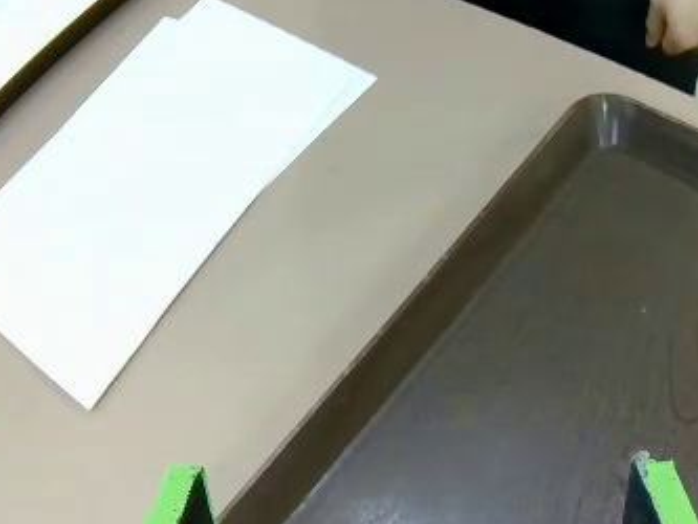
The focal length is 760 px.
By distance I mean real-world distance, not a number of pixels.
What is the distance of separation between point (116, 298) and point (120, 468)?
120 mm

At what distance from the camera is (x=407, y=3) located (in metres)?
0.575

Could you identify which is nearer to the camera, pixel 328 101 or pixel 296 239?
pixel 296 239

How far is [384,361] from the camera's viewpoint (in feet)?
1.317

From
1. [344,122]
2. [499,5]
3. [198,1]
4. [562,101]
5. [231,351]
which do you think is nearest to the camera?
[231,351]

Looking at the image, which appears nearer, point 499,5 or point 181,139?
point 181,139

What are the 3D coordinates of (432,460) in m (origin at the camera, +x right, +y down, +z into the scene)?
(0.042, 0.103, 0.382)

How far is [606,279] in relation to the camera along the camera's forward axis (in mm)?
407

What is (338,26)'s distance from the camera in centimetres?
58.1

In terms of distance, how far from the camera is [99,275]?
511 millimetres

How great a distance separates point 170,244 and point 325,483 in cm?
20.6

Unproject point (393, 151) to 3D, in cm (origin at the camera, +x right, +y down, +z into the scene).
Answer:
(2.9, -7.3, 49.9)

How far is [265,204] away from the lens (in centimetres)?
50.5

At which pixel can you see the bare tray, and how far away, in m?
[640,376], 0.374 m

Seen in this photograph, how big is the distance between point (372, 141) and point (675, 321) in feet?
0.769

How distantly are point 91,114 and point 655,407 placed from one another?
0.488m

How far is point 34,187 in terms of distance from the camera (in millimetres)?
578

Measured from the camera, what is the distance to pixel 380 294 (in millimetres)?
447
